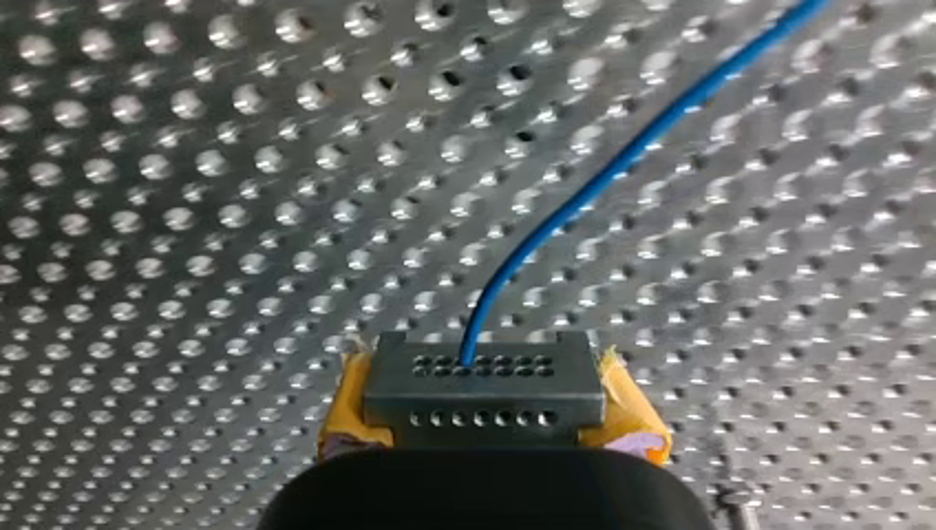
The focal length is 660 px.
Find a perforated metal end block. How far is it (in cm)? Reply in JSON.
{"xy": [522, 400], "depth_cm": 11.1}
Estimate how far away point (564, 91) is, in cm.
19.2
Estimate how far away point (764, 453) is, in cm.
27.8
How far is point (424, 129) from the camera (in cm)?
20.2
